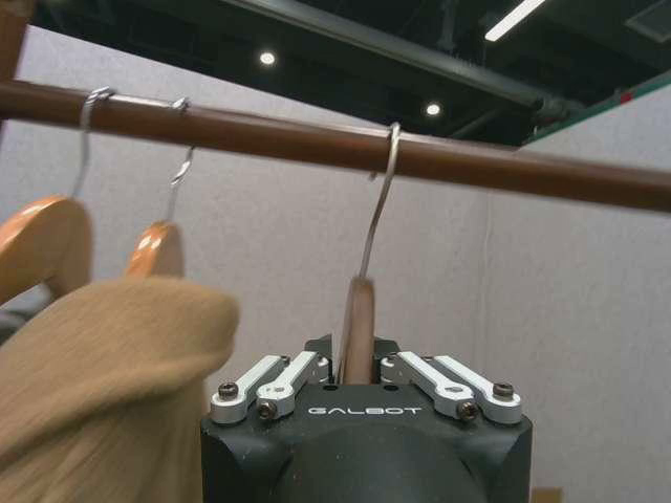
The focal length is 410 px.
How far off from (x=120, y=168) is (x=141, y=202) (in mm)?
83

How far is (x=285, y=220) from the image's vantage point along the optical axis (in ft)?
2.834

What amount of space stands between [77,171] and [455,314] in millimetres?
860

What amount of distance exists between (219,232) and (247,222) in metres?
0.060

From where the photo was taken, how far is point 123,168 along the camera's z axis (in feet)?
2.645

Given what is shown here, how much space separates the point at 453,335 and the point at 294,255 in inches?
16.39

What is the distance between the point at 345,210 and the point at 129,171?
0.446m

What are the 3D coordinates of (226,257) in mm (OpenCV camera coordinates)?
(-210, 7, 825)

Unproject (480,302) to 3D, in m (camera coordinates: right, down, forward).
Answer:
(0.357, 0.116, 0.980)

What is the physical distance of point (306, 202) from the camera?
2.881ft

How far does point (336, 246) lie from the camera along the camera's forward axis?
88.9 cm

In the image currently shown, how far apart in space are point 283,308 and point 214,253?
7.08 inches

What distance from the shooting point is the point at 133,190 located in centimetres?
80.5

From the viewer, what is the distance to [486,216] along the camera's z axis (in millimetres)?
1001

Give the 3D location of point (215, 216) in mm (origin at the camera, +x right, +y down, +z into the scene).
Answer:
(-233, -76, 824)

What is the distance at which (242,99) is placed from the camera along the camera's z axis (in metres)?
0.873

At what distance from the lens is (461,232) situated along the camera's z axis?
3.210 feet

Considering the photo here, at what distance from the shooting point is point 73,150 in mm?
784
